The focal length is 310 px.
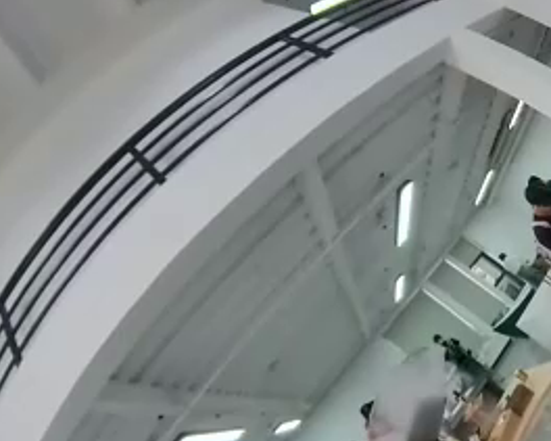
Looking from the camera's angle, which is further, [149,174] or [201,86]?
[201,86]

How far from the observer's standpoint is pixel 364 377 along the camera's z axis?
3.948m

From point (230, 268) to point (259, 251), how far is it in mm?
253

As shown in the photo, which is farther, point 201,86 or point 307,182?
point 201,86

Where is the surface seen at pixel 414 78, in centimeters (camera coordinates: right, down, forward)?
(88.4, -103.1, 204.0)

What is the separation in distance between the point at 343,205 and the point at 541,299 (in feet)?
10.427

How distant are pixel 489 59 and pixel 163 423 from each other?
3.885 meters

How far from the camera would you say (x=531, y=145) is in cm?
405.2

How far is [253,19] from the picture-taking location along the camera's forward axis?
314.1cm

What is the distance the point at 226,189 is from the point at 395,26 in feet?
5.794

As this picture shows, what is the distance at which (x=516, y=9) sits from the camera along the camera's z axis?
2.075 m

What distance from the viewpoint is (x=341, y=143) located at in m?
2.417

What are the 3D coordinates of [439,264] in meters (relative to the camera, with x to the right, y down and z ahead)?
(2.388, 0.592, 4.216)

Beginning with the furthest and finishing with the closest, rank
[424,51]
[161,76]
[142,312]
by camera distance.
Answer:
[161,76] → [424,51] → [142,312]

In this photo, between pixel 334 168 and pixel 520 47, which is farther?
pixel 520 47

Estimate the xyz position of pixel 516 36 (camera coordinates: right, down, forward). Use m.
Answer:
(2.707, -2.520, 3.055)

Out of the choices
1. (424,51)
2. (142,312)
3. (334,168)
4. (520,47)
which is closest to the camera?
(142,312)

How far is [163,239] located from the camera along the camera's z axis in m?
1.681

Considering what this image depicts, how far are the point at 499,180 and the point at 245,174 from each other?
4305 millimetres

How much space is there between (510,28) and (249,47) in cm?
292.2

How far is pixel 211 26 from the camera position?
3247mm

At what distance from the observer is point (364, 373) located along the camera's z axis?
397.6cm

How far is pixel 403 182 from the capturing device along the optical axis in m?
2.809
